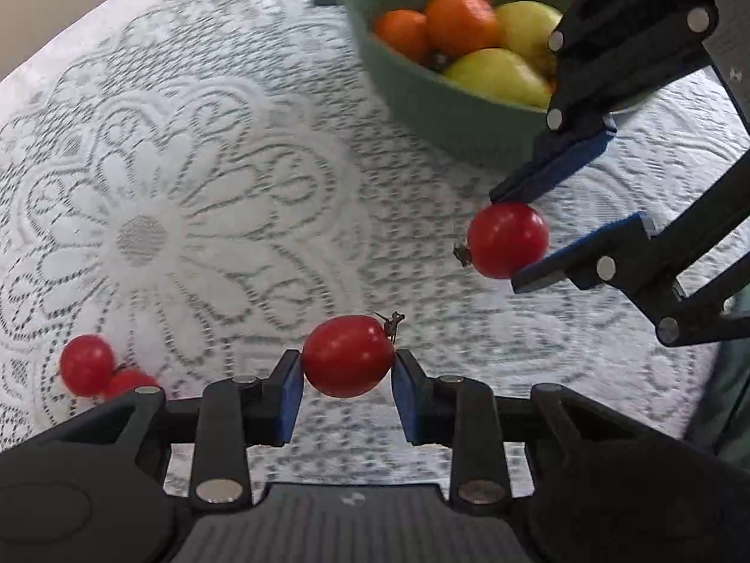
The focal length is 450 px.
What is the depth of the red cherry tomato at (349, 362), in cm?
15.9
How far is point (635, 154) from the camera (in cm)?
25.7
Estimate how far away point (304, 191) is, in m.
0.244
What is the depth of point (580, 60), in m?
0.122
